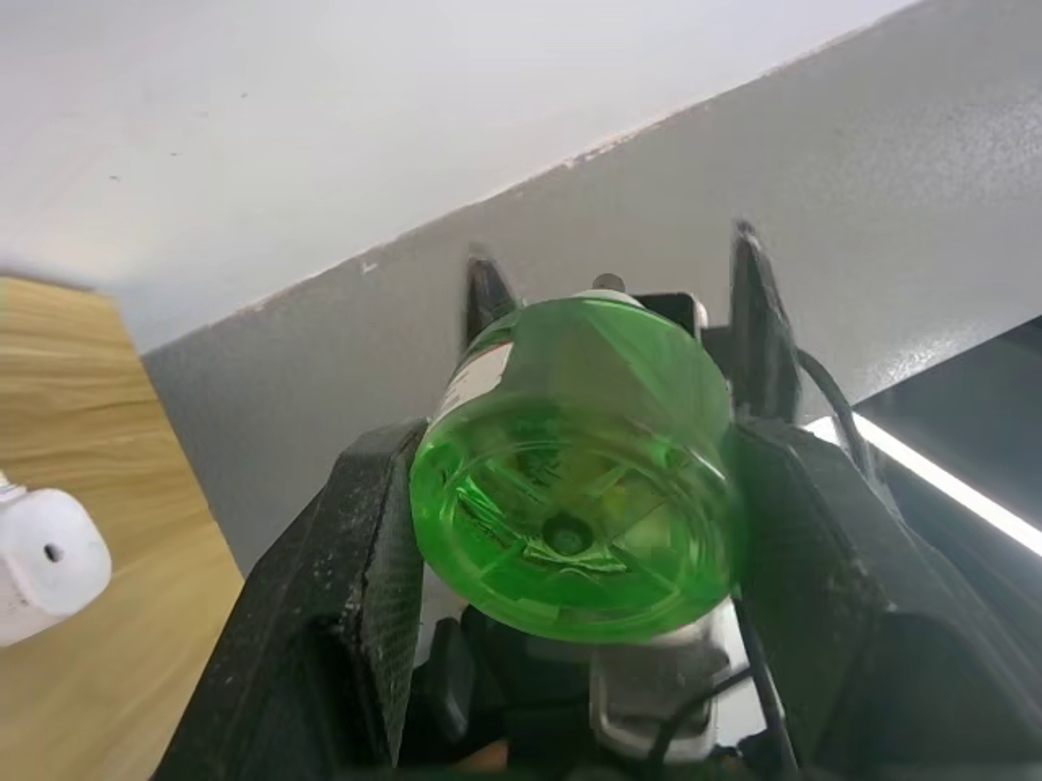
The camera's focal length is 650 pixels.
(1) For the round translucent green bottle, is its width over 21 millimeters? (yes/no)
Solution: Yes
